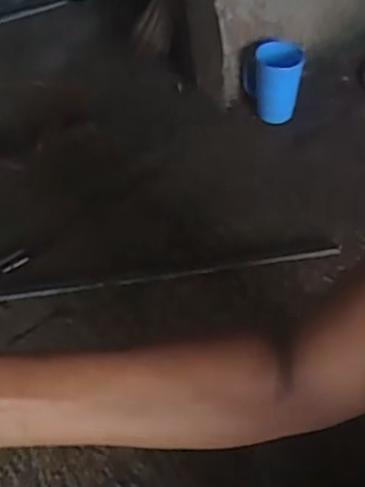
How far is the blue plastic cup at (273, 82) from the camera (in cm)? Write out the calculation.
Opposite edges: (274, 40), (274, 125)
True size ≈ 18.9 cm
Size in pixels = 125 - 40 = 85 px
Focal length ≈ 560 px
Distance from the camera = focal length * true size / size in pixels = 560 * 18.9 / 85 = 124.5 cm
